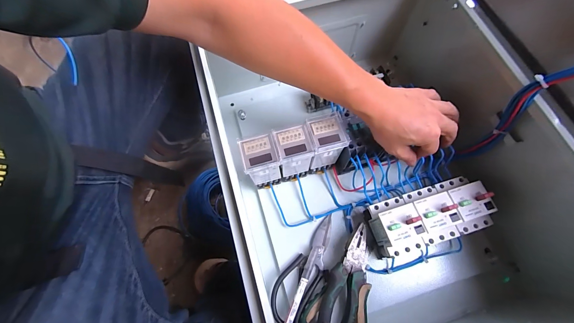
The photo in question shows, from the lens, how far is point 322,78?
29.9 cm

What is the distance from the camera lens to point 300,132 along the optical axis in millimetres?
377

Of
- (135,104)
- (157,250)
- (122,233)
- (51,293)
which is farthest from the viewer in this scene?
(157,250)

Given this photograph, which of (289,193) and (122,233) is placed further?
(289,193)

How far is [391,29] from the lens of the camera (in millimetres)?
502

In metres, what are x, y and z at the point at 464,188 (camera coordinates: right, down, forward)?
(0.264, 0.039, 0.384)

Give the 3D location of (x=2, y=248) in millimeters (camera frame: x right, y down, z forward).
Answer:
(-213, 65, 193)

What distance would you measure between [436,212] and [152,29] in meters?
0.41

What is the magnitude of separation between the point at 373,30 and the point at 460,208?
13.77 inches

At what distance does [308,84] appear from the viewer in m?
0.31

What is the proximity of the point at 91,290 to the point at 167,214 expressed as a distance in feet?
1.56

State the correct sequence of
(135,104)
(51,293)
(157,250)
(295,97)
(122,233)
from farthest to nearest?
(157,250) > (295,97) > (135,104) > (122,233) > (51,293)

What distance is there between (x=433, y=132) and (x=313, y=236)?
0.771ft

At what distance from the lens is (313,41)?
286mm

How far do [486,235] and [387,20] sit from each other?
414 mm

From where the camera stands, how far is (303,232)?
42.9 cm

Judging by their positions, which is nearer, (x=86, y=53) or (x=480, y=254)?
(x=86, y=53)

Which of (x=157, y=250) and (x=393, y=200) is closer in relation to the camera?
(x=393, y=200)

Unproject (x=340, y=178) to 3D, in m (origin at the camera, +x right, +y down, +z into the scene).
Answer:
(0.097, 0.031, 0.468)

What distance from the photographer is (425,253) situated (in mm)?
419

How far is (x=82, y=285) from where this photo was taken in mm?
286

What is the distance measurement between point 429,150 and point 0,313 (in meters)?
0.55

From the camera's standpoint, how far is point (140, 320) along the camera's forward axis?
26.8 centimetres
